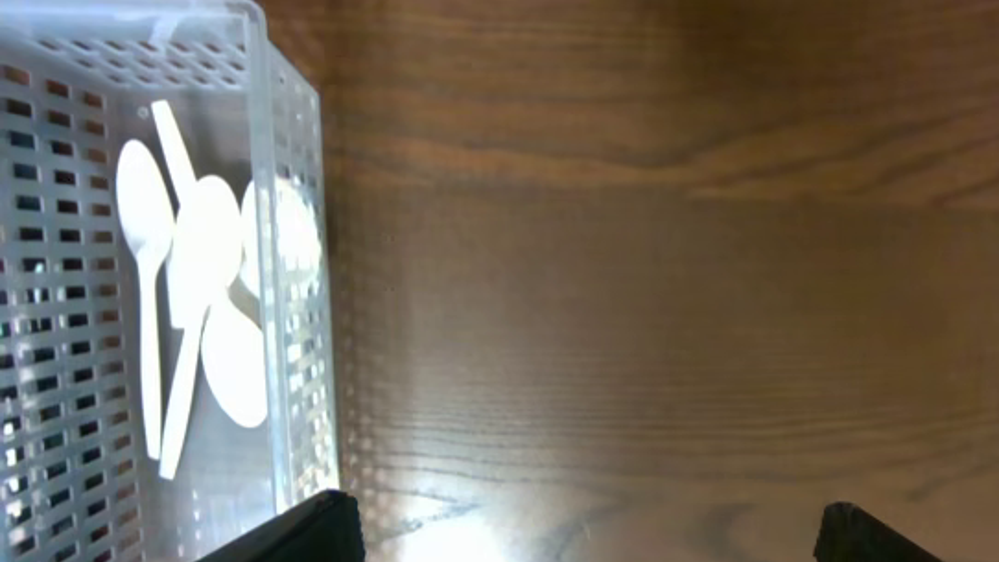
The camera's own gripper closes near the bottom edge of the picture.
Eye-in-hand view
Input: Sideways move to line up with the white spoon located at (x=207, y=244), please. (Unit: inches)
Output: Left 7.7 inches.
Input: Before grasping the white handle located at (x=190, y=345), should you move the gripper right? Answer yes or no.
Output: No.
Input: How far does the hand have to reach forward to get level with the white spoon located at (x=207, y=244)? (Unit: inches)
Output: 8.8 inches.
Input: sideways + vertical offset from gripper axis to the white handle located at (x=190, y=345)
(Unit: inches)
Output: Left 8.3 inches; down 2.7 inches.
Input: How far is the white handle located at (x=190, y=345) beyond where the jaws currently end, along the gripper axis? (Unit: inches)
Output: 8.3 inches.
